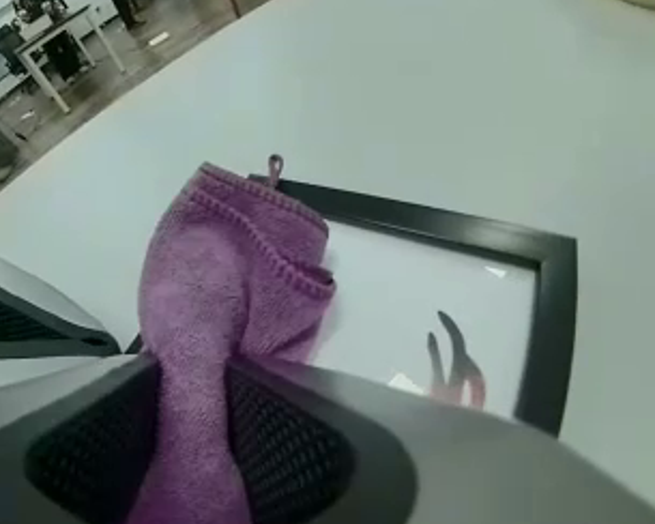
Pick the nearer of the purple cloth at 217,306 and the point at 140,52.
That's the purple cloth at 217,306.

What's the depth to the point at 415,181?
About 175 mm from the camera.

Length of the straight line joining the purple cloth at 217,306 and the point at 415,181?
Around 119 mm, point to point.

